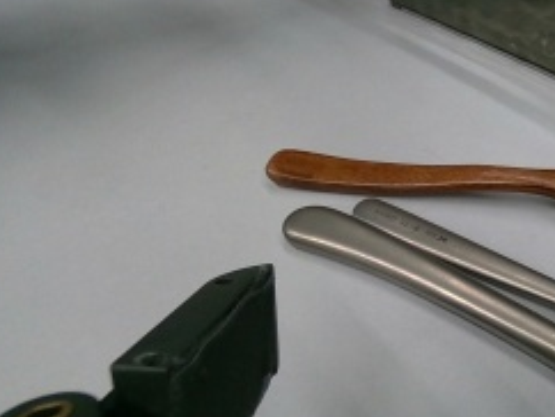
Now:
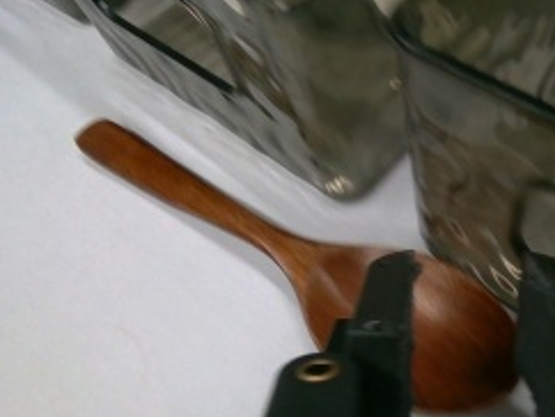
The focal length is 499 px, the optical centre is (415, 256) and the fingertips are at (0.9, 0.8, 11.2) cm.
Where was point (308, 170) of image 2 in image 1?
out of view
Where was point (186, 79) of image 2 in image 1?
[473, 4]
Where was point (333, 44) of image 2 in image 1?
out of view
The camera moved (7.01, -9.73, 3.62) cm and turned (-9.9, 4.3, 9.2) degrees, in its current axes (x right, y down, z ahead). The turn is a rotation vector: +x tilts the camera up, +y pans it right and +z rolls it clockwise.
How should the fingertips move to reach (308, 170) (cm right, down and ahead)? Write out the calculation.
Match in image 1: out of view, so can't triangulate
Depth ≈ 16.1 cm
Right of the camera = (x − centre x) × depth ÷ focal length = (308 − 415) × 16.1 ÷ 499 = -3.5 cm
Down from the camera = (y − centre y) × depth ÷ focal length = (170 − 256) × 16.1 ÷ 499 = -2.8 cm
Offset = (right, down, depth) − fingertips = (-3.5, -2.8, 16.1) − (0.9, 0.8, 11.2) = (-4.4, -3.6, 4.9) cm
Between the fingers? no
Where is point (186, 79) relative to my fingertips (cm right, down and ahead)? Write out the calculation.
Match in image 1: (473, 4)
Lens distortion: small
Without the rotation = (473, 4) rotated by (9.9, -4.3, -9.2) degrees = (387, -118)
Shift in x = 387 − 186 = 201 px
Pixels from centre = 387 − 415 = -28 px
Depth = (focal length × move right − pixels from centre × move ahead) ÷ shift = (499 × 7.01 − (-28) × 3.62) ÷ 201 = (3497.99 − (-101.36)) ÷ 201 = 3599.35 ÷ 201 = 17.9 cm
Right of the camera = (x − centre x) × depth ÷ focal length = (186 − 415) × 17.9 ÷ 499 = -8.2 cm
Down from the camera = (y − centre y) × depth ÷ focal length = (79 − 256) × 17.9 ÷ 499 = -6.3 cm
Offset = (right, down, depth) − fingertips = (-8.2, -6.3, 17.9) − (0.9, 0.8, 11.2) = (-9.1, -7.1, 6.7) cm
Between the fingers? no
